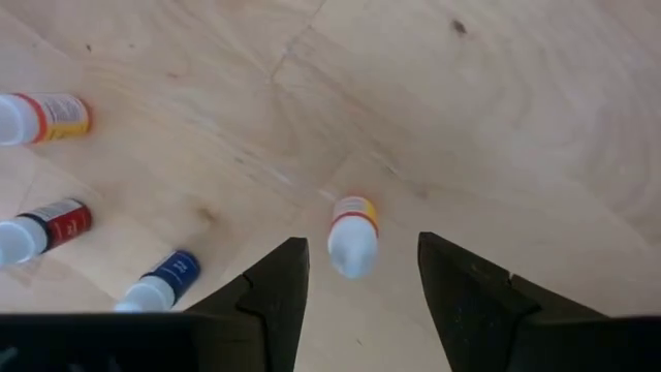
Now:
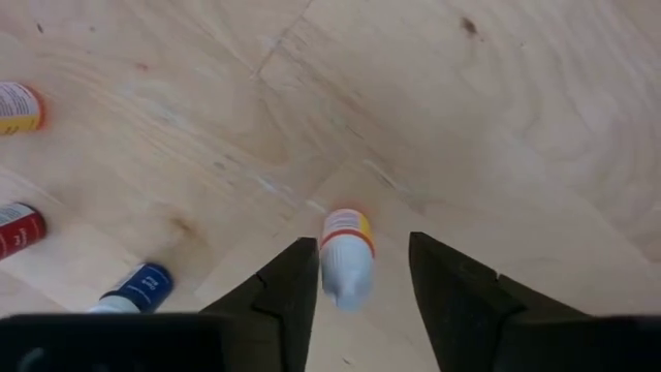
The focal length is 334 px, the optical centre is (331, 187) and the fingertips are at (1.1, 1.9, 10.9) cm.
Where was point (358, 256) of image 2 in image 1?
[364, 234]
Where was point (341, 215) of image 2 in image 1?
[348, 201]
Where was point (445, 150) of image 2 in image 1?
[444, 141]
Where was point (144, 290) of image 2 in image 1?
[176, 273]
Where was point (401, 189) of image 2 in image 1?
[404, 177]
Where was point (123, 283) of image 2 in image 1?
[158, 266]
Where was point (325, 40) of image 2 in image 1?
[332, 46]
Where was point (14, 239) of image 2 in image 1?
[67, 229]
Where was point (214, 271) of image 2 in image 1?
[237, 256]
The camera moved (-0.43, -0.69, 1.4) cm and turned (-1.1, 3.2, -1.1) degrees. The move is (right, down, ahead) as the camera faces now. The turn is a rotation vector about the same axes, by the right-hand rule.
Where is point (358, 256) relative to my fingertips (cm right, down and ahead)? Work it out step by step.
In image 1: (364, 234)
Lens distortion: small
With the camera's turn undone = (364, 234) rotated by (1.1, -3.2, 1.1) degrees = (344, 228)
Shift in y = 228 − 256 = -28 px
Pixels from centre = 228 − 187 = 41 px
Depth = (focal length × move down − pixels from centre × move ahead) / shift = (334 × (-0.69) − 41 × 1.4) / (-28) = (-230.46 − 57.4) / (-28) = -287.86 / (-28) = 10.3 cm
Right of the camera = (x − centre x) × depth / focal length = (358 − 331) × 10.3 / 334 = 0.8 cm
Down from the camera = (y − centre y) × depth / focal length = (256 − 187) × 10.3 / 334 = 2.1 cm
Offset = (right, down, depth) − fingertips = (0.8, 2.1, 10.3) − (1.1, 1.9, 10.9) = (-0.3, 0.2, -0.6) cm
Between the fingers? yes
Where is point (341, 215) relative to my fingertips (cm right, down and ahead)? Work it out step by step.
In image 1: (348, 201)
Lens distortion: small
With the camera's turn undone = (348, 201) rotated by (1.1, -3.2, 1.1) degrees = (329, 195)
Shift in y = 195 − 215 = -20 px
Pixels from centre = 195 − 187 = 8 px
Depth = (focal length × move down − pixels from centre × move ahead) / shift = (334 × (-0.69) − 8 × 1.4) / (-20) = (-230.46 − 11.2) / (-20) = -241.66 / (-20) = 12.1 cm
Right of the camera = (x − centre x) × depth / focal length = (341 − 331) × 12.1 / 334 = 0.4 cm
Down from the camera = (y − centre y) × depth / focal length = (215 − 187) × 12.1 / 334 = 1.0 cm
Offset = (right, down, depth) − fingertips = (0.4, 1.0, 12.1) − (1.1, 1.9, 10.9) = (-0.7, -0.9, 1.2) cm
Between the fingers? maybe
